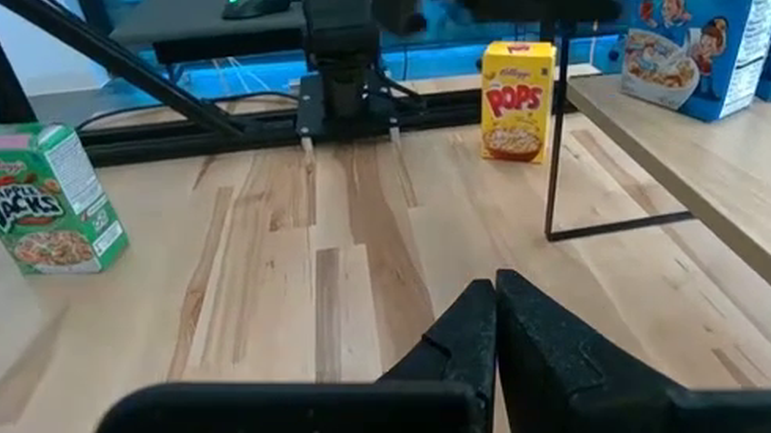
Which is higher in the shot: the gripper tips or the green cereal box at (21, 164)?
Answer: The green cereal box at (21, 164)
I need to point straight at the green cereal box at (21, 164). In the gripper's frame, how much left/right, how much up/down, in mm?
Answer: Left: 327 millimeters; down: 50 millimeters
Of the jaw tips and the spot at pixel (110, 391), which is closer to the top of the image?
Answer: The jaw tips
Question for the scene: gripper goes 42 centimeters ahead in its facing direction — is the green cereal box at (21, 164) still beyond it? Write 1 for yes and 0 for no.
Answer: 0
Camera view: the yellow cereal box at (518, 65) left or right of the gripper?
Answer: Right
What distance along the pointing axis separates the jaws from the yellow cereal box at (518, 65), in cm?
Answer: About 44.1 centimeters
